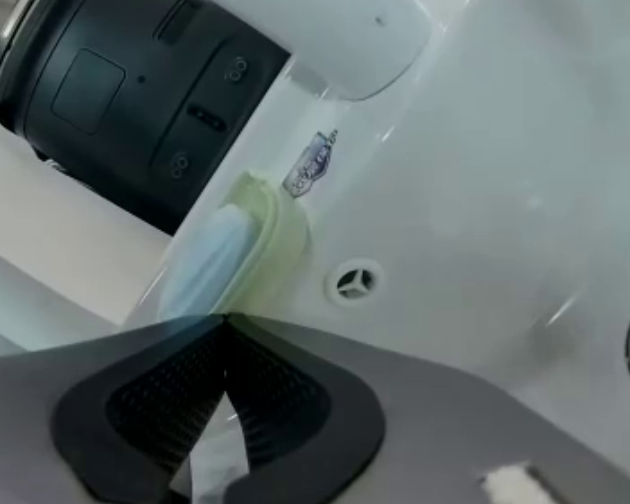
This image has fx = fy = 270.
Give me the range from the camera to the spot at pixel (424,162).
A) 0.104 meters
B) 0.149 meters
A
Which is nearer to us in this shot, the spot at pixel (262,54) or the spot at pixel (476,196)?
A) the spot at pixel (476,196)
B) the spot at pixel (262,54)
A
If you measured from the camera, how much farther would the spot at pixel (264,86) be than the spot at pixel (31,266)?
A) 0.505 meters
B) 0.113 meters
C) 0.239 meters
D) 1.066 meters
C
